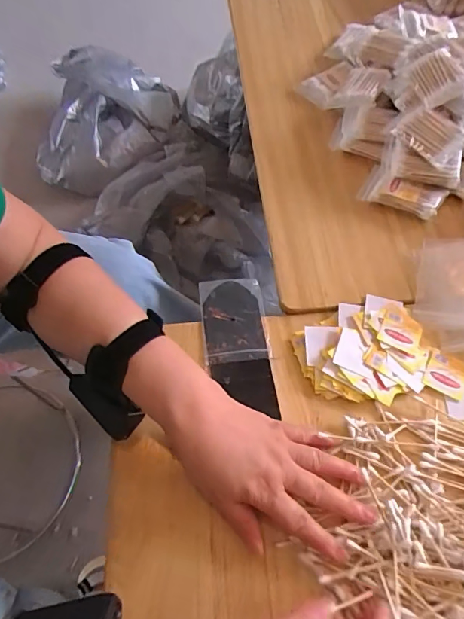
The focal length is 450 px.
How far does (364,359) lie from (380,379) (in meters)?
0.023

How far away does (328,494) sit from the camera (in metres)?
0.358

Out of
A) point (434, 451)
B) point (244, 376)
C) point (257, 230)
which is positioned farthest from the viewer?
point (257, 230)

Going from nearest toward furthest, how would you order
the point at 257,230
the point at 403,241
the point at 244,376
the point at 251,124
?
the point at 244,376 < the point at 403,241 < the point at 251,124 < the point at 257,230

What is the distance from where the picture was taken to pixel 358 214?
0.534 metres

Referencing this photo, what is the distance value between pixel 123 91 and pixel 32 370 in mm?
953

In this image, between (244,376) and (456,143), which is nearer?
(244,376)

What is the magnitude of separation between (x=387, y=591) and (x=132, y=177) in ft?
3.339

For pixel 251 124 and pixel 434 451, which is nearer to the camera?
pixel 434 451

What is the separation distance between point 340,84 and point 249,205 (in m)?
0.473

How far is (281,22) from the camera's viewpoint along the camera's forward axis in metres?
0.813

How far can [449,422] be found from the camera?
40.5cm

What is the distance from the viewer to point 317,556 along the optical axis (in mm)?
352

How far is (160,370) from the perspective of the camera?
35.2 centimetres

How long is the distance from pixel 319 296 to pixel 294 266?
5.2cm

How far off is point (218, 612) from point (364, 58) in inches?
27.25

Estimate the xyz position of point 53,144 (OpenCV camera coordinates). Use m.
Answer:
(-0.523, -0.485, 1.307)

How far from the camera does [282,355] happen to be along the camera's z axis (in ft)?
1.485

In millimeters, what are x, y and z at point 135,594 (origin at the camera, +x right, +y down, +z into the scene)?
(-75, 221, 345)

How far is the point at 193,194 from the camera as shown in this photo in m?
1.057

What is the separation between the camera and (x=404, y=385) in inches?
16.59

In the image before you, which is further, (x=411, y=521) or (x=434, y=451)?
(x=434, y=451)

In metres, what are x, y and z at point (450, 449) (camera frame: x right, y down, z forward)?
(0.192, 0.123, 0.391)
